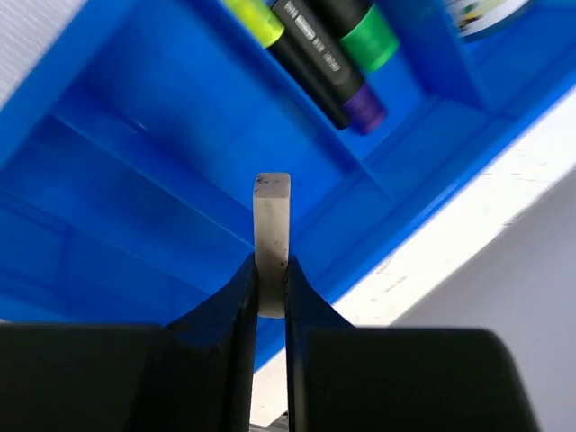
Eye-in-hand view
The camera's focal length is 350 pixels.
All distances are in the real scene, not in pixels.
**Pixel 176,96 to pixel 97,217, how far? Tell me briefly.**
I'd say 0.097m.

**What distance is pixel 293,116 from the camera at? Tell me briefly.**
Pixel 293,116 sits about 0.240m away.

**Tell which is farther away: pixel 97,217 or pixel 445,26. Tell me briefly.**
Pixel 97,217, by depth.

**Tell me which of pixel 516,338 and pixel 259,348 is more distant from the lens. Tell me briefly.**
Pixel 516,338 is the more distant one.

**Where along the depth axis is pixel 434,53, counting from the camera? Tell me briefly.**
It's roughly 0.216m from the lens.

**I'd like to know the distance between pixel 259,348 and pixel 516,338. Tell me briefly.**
roughly 0.396m

